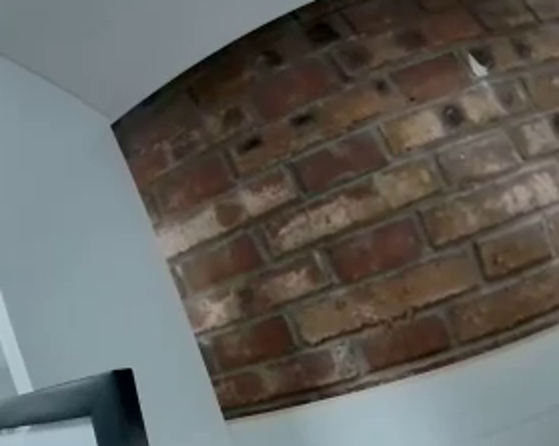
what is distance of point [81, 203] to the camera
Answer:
21.9 centimeters.
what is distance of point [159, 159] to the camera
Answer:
45.2 centimeters.
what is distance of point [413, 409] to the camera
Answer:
28.9 centimeters.
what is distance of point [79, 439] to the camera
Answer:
7.6 centimeters.
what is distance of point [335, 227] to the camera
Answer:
41.6 centimeters.
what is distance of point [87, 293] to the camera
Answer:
17.2 centimeters.
